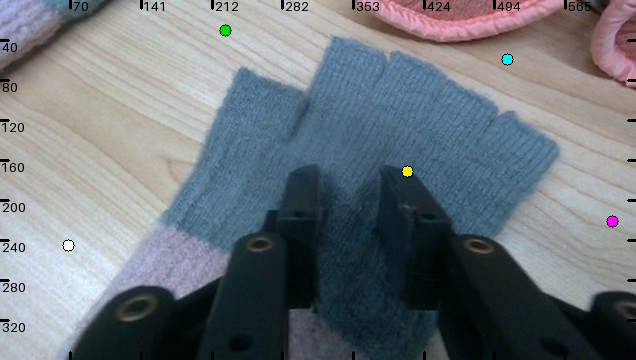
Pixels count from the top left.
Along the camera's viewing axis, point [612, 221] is 11.7 centimeters out.
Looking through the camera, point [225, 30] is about 15.1 centimeters away.
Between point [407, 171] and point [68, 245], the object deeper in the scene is point [68, 245].
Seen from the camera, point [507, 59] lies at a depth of 14.4 centimeters.
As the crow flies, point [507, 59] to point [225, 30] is 12.8 centimeters.
